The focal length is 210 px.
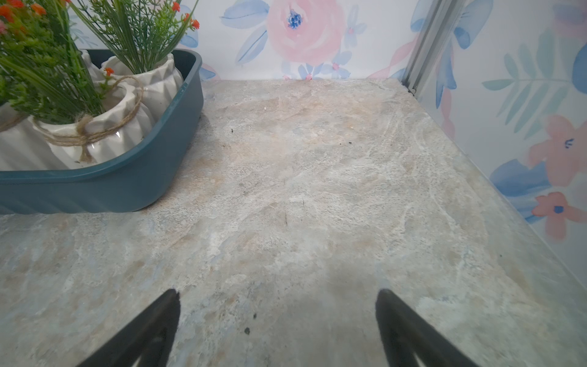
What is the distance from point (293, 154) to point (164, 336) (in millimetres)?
218

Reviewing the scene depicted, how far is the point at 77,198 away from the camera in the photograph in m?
0.165

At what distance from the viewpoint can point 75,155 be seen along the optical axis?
0.174m

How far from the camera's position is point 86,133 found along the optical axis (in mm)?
176

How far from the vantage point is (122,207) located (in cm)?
19.2

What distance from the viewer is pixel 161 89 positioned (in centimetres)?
24.7

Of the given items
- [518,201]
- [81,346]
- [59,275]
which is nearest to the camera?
[81,346]

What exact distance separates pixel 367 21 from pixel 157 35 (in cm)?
32.7

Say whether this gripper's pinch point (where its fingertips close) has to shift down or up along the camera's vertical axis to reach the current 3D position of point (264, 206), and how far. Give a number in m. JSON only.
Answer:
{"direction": "up", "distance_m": 0.028}

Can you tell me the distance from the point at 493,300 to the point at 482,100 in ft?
0.918

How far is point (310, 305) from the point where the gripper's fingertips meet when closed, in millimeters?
81

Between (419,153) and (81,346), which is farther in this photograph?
(419,153)

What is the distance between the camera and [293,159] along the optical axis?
0.265 m

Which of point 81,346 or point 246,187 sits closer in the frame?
point 81,346

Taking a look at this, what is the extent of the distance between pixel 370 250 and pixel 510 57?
31.6cm

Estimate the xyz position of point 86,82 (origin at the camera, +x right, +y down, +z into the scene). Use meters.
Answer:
(-0.180, -0.087, 0.188)

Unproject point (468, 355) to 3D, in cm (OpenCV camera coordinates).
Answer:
(12.9, 11.1, 14.3)

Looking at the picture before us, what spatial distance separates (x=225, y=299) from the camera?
6.53 inches

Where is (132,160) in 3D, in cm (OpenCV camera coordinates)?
(-12.1, -1.8, 16.6)

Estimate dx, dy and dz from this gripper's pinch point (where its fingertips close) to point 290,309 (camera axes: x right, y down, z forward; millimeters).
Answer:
(6, 41, 66)

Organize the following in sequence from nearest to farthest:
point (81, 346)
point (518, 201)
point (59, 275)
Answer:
point (81, 346) < point (59, 275) < point (518, 201)

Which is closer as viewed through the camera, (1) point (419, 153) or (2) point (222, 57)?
(1) point (419, 153)

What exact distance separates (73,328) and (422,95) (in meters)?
0.569

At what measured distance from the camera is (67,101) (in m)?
0.182

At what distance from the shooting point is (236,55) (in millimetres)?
376

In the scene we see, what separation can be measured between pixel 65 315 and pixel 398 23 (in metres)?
0.548

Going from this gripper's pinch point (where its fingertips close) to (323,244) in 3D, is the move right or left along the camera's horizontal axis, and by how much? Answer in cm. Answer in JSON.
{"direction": "right", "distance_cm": 3.7}
